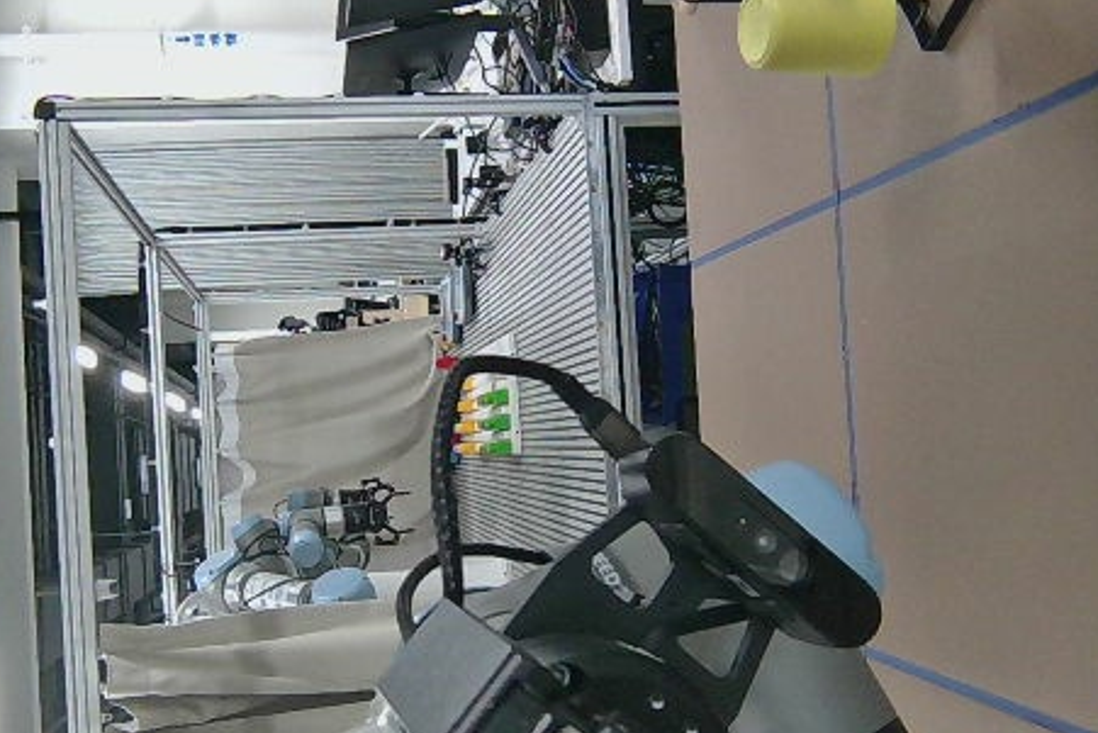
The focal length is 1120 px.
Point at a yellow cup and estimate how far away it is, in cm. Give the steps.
Location: (816, 20)
Edges: (738, 18), (894, 18)
Size in pixels = 894 - 738 = 156 px
Physical size: about 10.0 cm
Distance from the camera = focal length * physical size / size in pixels = 1120 * 10.0 / 156 = 71.8 cm
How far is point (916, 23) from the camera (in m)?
0.843
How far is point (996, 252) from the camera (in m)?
0.769
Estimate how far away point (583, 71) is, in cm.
204.8
